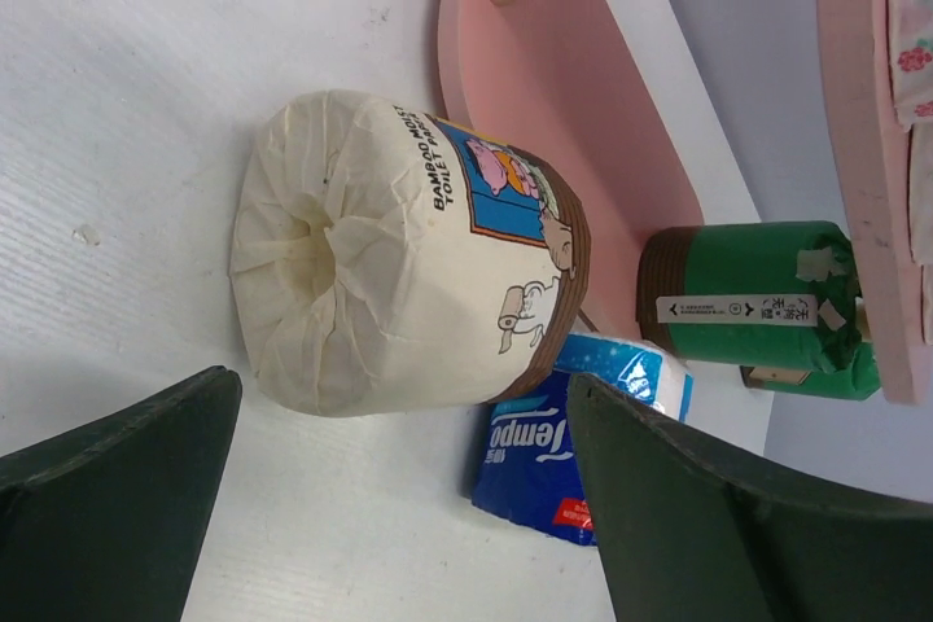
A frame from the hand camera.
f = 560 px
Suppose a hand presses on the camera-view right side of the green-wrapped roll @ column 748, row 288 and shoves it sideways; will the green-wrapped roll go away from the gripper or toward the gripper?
toward the gripper

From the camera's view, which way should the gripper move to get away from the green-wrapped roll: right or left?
left

